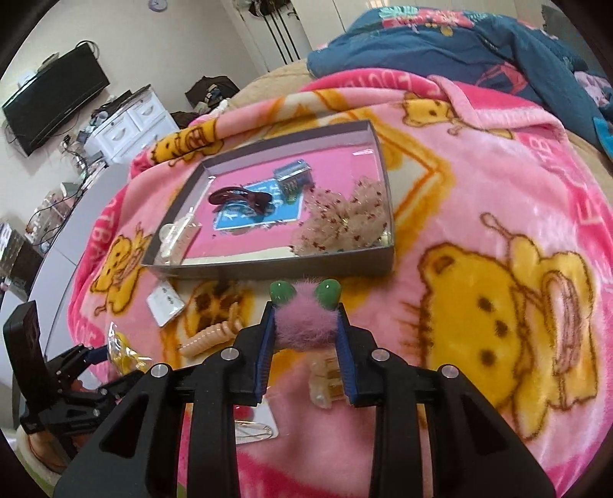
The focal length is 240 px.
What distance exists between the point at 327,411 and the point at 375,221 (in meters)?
0.149

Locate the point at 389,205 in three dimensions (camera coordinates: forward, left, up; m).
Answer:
(0.190, -0.072, 0.039)

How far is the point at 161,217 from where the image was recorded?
1.272 feet

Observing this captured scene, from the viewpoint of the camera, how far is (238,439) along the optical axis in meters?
0.137

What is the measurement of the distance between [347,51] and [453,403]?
0.655 metres

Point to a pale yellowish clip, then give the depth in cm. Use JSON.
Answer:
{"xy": [324, 387], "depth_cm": 13.3}

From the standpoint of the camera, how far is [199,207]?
1.165 ft

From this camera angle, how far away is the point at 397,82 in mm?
338

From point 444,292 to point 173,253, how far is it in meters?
0.305

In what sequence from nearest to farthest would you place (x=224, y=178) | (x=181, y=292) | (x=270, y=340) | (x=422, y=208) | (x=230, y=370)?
(x=230, y=370), (x=270, y=340), (x=422, y=208), (x=181, y=292), (x=224, y=178)

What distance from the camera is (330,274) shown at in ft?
0.672

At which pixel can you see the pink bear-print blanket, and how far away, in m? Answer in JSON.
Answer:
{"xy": [498, 184], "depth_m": 0.193}

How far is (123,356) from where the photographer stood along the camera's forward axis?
173 mm

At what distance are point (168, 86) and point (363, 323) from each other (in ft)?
7.816

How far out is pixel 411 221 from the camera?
215 mm

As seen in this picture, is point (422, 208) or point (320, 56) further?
point (320, 56)

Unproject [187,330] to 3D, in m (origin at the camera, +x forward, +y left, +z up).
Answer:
(0.221, 0.126, -0.085)

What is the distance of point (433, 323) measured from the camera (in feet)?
0.505

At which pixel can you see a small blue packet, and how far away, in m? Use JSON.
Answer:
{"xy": [293, 176], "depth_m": 0.273}

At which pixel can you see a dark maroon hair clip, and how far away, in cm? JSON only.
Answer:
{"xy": [240, 197], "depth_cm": 29.6}

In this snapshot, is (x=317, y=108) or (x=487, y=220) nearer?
(x=487, y=220)
